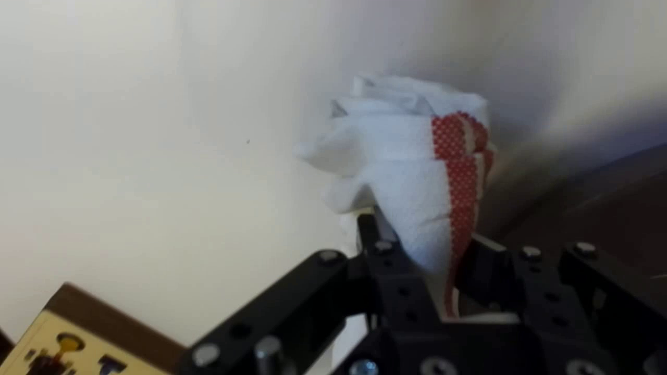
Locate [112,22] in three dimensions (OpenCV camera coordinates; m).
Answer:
(-0.122, -0.091, 0.210)

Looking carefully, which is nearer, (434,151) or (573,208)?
(434,151)

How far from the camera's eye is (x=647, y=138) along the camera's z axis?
0.214 m

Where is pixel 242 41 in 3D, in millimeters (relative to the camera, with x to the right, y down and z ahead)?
(-50, -79, 206)

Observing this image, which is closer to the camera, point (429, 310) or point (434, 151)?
point (429, 310)

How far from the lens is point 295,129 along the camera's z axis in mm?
230

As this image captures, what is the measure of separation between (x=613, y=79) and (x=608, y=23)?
1.16 inches

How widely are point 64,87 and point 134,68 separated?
0.051m

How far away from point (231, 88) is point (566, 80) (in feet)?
0.600

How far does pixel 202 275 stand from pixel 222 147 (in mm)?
119

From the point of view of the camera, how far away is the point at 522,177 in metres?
0.233

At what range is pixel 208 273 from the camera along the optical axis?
304 mm

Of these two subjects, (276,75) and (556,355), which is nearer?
(556,355)

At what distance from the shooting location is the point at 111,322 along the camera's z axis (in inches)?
12.98

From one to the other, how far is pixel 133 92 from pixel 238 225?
0.356 ft

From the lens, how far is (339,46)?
0.664ft

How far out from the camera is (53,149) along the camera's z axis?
258 millimetres

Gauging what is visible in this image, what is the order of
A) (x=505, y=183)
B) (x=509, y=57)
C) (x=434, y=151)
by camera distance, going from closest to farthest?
(x=434, y=151) → (x=509, y=57) → (x=505, y=183)

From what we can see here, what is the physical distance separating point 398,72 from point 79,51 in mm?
183

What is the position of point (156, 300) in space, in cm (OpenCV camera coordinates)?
(-15.3, 9.6, 32.8)

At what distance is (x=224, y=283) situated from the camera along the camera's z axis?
30.8 centimetres

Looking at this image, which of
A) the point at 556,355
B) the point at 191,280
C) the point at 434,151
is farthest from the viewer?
the point at 191,280

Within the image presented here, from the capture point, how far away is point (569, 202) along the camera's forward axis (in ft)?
0.742
